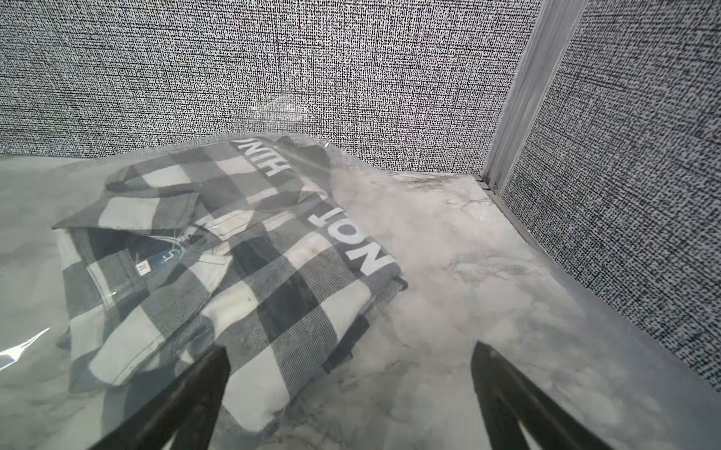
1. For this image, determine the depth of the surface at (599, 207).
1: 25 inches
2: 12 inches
2
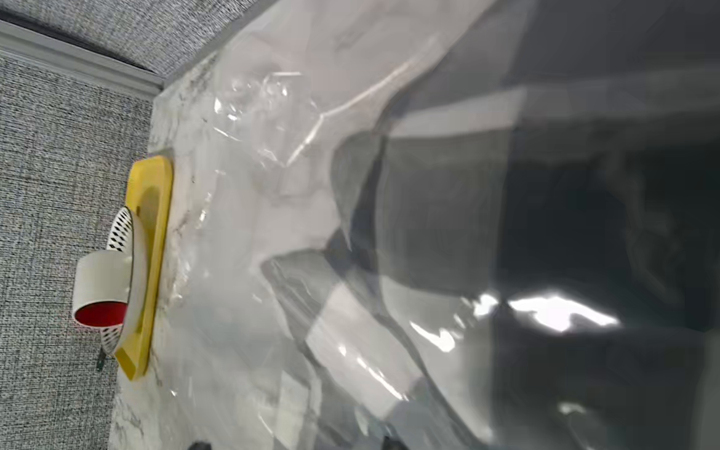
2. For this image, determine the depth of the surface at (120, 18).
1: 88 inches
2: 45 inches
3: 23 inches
3
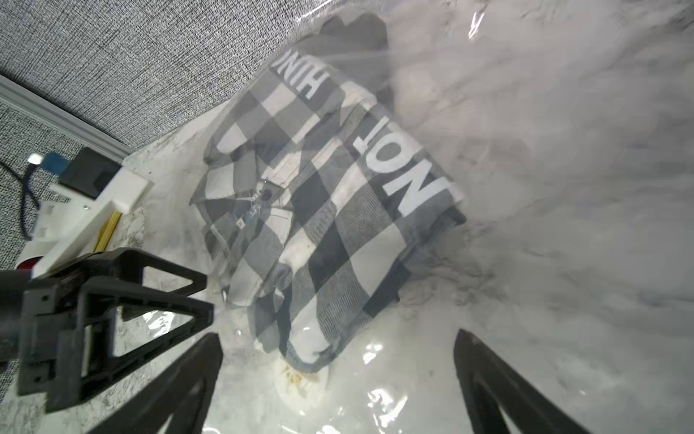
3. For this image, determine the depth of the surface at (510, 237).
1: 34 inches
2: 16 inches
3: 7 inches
3
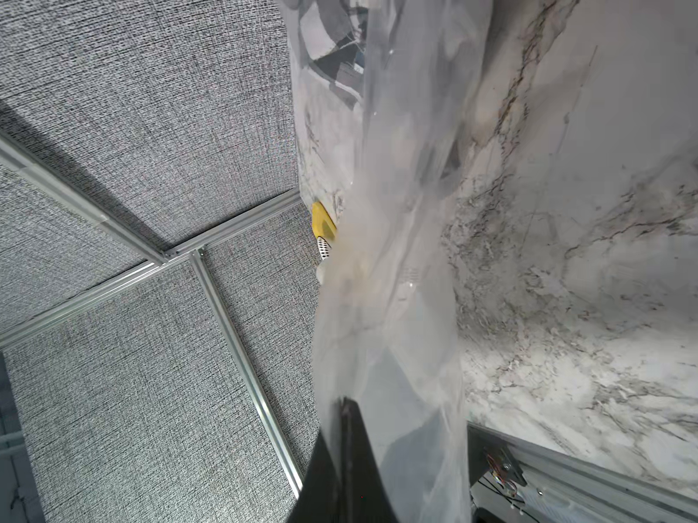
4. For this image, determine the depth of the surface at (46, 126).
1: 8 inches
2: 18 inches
2
